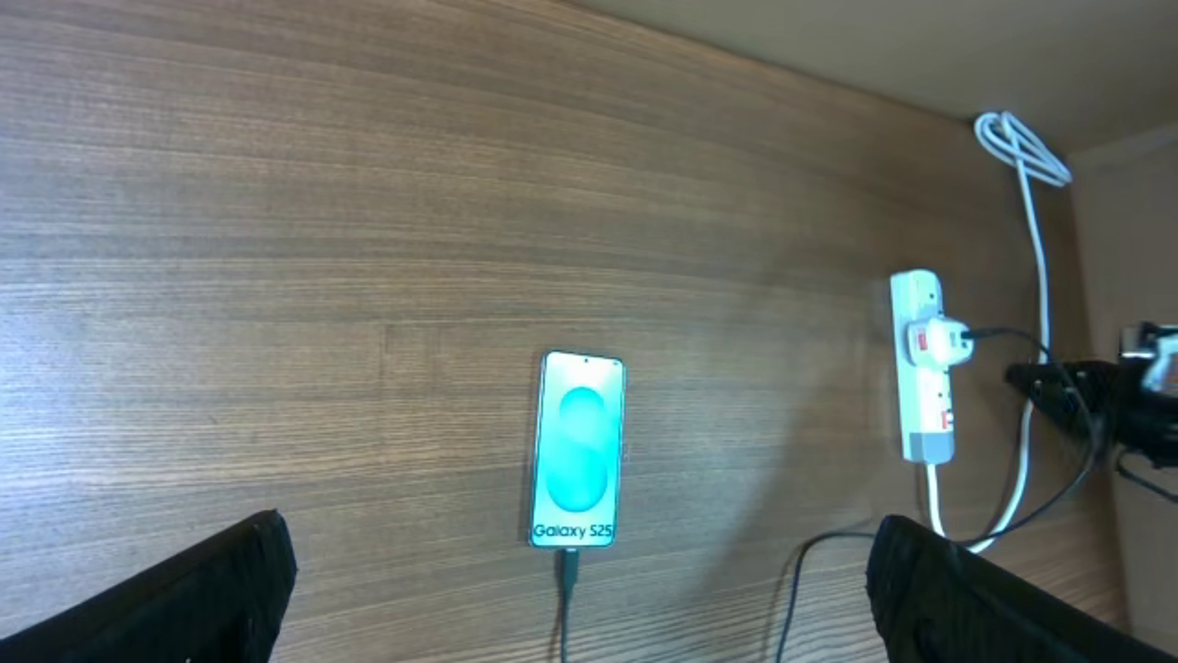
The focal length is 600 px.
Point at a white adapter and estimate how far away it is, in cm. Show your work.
Pixel: (934, 347)
Edge pixels: (928, 270), (942, 463)
Size in the image = √((942 - 928)² + (463 - 270)²) = 194 px
Physical size ≈ 20.4 cm
Depth = focal length · physical size / size in the image = 600 · 20.4 / 194 = 63.1 cm
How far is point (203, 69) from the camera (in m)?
0.379
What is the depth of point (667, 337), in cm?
51.1
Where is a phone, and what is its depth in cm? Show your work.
Pixel: (582, 380)
Edge pixels: (573, 548), (583, 355)
Size in the image = √((583 - 573)² + (548 - 355)²) = 193 px
Physical size ≈ 14.4 cm
Depth = focal length · physical size / size in the image = 600 · 14.4 / 193 = 44.8 cm
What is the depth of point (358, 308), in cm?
40.3
